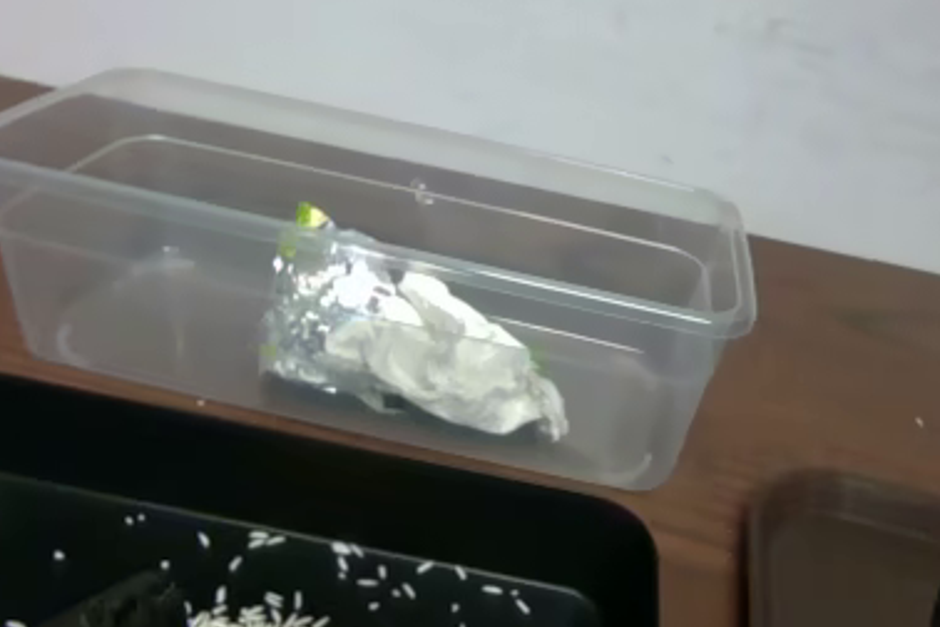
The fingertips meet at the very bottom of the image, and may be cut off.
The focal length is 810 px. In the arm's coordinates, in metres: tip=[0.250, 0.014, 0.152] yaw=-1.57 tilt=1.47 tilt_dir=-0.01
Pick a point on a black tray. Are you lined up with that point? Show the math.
Black tray: pixel (75, 459)
Where the gripper would land if lowered straight down: below the picture
Error right in the picture ~ -0.152 m
Error up in the picture ~ 0.161 m
Picture right, in the arm's axes = (cos(yaw), sin(yaw)) = (cos(-1.57), sin(-1.57)) = (0.001, -1.000)
Picture up, in the arm's axes = (-sin(yaw), cos(yaw)) = (1.000, 0.001)
Move = error right * picture right + error up * picture up = -0.152 * (0.001, -1.000) + 0.161 * (1.000, 0.001) = (0.161, 0.152) m
Goal = tip + move = (0.250, 0.014) + (0.161, 0.152) = (0.411, 0.166) m
Length of the move = sqrt(0.161**2 + 0.152**2) = 0.221 m
Lined up (within 0.02 m)? 0.221 >= 0.02, so no
